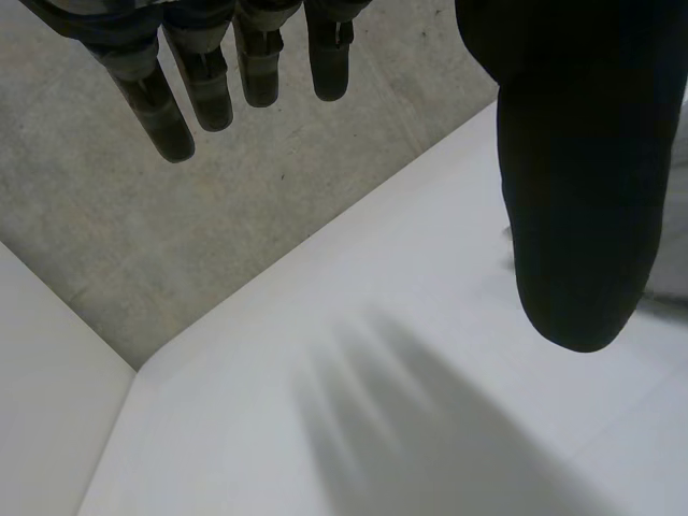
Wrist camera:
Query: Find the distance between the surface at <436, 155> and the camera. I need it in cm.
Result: 63.7 cm
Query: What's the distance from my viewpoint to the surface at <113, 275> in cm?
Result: 61.5 cm
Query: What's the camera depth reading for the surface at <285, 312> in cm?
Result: 47.7 cm
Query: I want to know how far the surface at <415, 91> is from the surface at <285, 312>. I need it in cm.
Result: 42.1 cm
